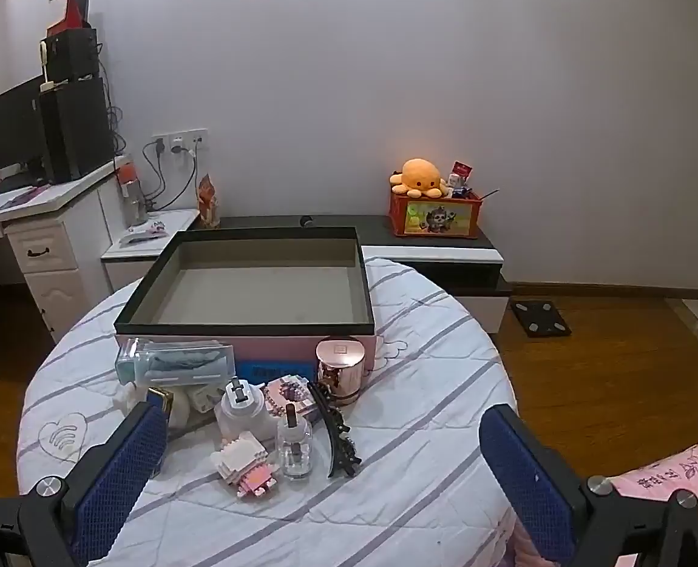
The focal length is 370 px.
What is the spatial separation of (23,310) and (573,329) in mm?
2945

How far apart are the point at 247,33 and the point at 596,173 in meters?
1.65

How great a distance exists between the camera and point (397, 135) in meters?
1.40

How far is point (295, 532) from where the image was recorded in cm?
23.4

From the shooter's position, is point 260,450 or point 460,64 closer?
point 260,450

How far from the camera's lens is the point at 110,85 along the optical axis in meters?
1.16

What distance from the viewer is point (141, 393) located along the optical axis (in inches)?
11.44

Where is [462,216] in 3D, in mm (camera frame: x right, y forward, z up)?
(429, 1352, 254)

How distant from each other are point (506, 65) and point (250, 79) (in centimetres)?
101.2

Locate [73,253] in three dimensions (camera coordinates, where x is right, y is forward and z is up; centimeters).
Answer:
(-91.1, 99.8, 11.4)

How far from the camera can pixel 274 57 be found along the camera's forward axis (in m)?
1.20

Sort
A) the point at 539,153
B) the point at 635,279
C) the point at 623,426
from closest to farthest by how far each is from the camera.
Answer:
1. the point at 623,426
2. the point at 539,153
3. the point at 635,279

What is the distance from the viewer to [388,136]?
1.40 m

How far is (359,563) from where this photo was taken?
0.701 feet

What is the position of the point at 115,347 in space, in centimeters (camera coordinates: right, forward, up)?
(-28.7, 39.4, -7.7)

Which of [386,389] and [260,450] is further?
[386,389]

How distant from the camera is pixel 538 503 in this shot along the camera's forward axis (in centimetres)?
6.9

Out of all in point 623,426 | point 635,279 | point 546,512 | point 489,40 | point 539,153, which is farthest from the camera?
point 635,279

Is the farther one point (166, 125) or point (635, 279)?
point (635, 279)

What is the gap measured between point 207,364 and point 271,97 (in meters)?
1.27

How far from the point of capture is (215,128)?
132.9 cm

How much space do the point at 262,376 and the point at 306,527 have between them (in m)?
0.16

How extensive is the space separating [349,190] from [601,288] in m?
1.55
